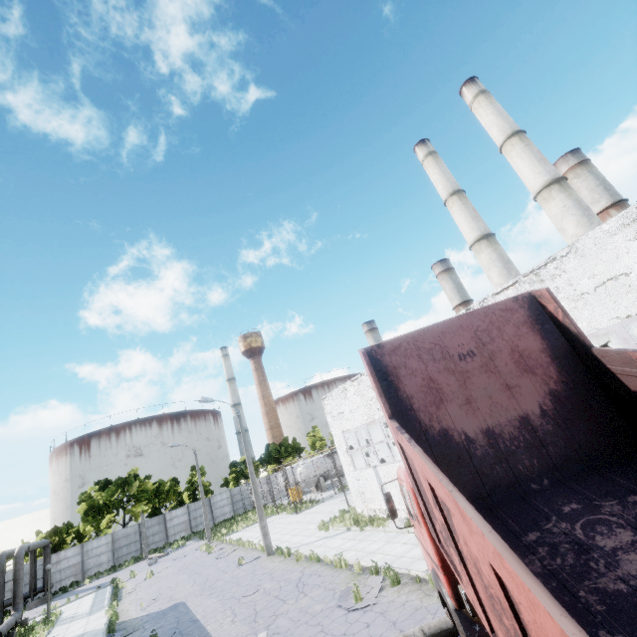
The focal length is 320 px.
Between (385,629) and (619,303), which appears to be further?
(619,303)

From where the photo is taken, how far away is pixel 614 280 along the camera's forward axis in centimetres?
959

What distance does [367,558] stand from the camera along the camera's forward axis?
43.9ft

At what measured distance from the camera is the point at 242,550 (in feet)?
75.6

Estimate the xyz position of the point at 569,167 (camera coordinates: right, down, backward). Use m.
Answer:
(50.45, -30.27, -63.94)

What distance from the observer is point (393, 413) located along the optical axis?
4.75m

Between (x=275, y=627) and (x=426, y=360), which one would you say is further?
(x=275, y=627)

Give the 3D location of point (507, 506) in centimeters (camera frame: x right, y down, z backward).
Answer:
(237, 236, -401)

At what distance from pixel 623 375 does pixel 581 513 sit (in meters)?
1.85

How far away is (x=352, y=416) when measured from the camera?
67.2 ft

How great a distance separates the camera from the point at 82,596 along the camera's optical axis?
2666cm

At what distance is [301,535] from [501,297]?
1962 centimetres

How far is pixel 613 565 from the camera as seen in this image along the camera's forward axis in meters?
2.87

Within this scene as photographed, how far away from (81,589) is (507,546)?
4518 cm

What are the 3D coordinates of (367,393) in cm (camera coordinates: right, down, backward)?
(296, 452, -1914)

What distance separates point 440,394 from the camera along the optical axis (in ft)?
15.7

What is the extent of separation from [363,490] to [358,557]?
6.30 meters

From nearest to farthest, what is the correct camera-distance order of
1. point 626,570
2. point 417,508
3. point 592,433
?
point 626,570, point 592,433, point 417,508

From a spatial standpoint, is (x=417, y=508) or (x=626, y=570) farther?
(x=417, y=508)

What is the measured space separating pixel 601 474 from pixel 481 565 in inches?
117

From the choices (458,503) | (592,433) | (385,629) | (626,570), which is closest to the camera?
(458,503)

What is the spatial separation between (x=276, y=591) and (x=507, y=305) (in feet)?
49.2

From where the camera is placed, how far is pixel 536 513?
3744 millimetres
